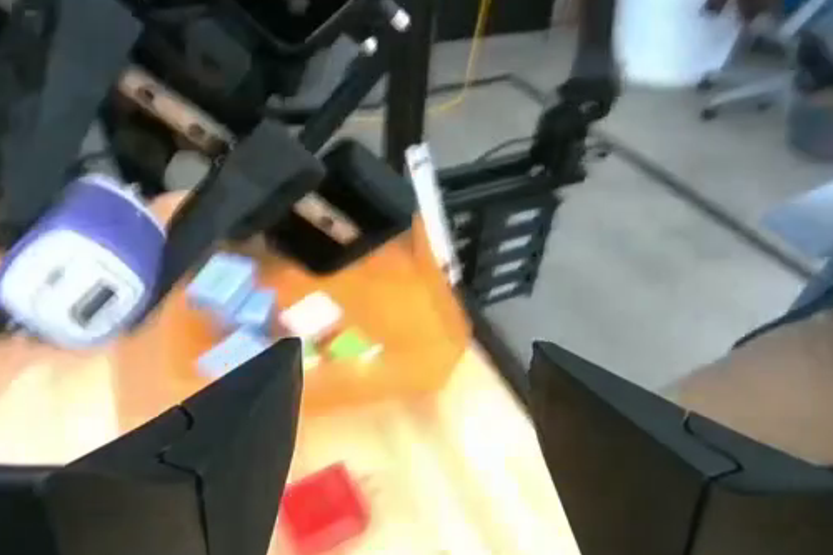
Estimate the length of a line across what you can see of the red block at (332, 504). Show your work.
Actual size ≈ 5.5 cm
Edge pixels: (287, 528), (358, 492)
Size in pixels = √((358 − 287)² + (528 − 492)²) = 80 px
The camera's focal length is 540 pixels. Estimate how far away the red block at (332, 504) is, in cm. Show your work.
Distance from the camera = focal length × actual size ÷ size in pixels = 540 × 5.5 ÷ 80 = 37.1 cm
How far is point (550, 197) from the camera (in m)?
0.710
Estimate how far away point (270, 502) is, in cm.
8.4
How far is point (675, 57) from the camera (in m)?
2.862
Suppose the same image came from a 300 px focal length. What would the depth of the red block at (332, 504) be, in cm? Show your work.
Distance from the camera = focal length × actual size ÷ size in pixels = 300 × 5.5 ÷ 80 = 20.6 cm
